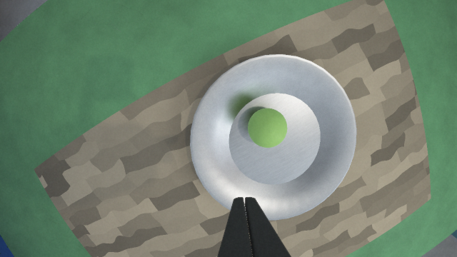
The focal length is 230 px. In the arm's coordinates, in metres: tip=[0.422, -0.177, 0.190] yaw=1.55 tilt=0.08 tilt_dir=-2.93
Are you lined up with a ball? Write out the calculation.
Ball: pixel (267, 128)
Spot straight below the gripper: (234, 133)
Gap right in the image ~ 0.030 m
Gap up in the image ~ 0.015 m
Image right, in the arm's axes = (cos(yaw), sin(yaw)) = (cos(1.55), sin(1.55)) = (0.021, 1.000)
Image up, in the arm's axes = (-sin(yaw), cos(yaw)) = (-1.000, 0.021)
Move = gap right * image right + gap up * image up = 0.030 * (0.021, 1.000) + 0.015 * (-1.000, 0.021) = (-0.014, 0.030) m
New position = tip + move = (0.422, -0.177) + (-0.014, 0.030) = (0.408, -0.147) m
Distance to move = sqrt((-0.014)**2 + 0.030**2) = 0.033 m
Lined up (within 0.02 m)? 0.033 >= 0.02, so no
